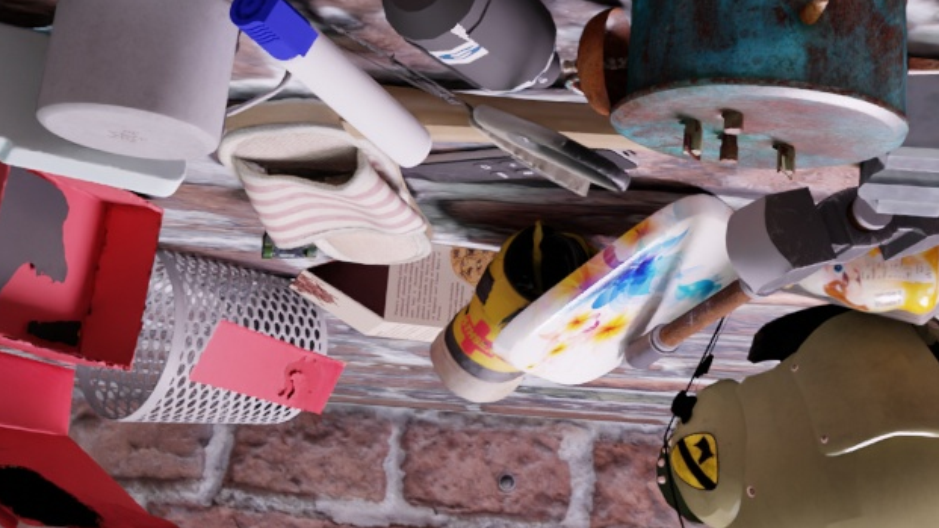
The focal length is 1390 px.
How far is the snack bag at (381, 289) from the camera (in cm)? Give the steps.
Opposite edges: (292, 284), (495, 254)
Physical span across the view: about 17.5 cm
Span in the image = sqrt((495 - 292)^2 + (284 - 254)^2) = 205 px
Depth = focal length * physical span / span in the image = 1390 * 17.5 / 205 = 118.7 cm
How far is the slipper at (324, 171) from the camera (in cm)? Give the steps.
Opposite edges: (228, 121), (430, 252)
Physical span across the view: about 15.3 cm
Span in the image = sqrt((430 - 228)^2 + (252 - 121)^2) = 241 px
Depth = focal length * physical span / span in the image = 1390 * 15.3 / 241 = 88.2 cm
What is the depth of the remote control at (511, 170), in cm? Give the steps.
Opposite edges: (415, 168), (637, 167)
Physical span across the view: about 13.8 cm
Span in the image = sqrt((637 - 415)^2 + (168 - 167)^2) = 222 px
Depth = focal length * physical span / span in the image = 1390 * 13.8 / 222 = 86.4 cm
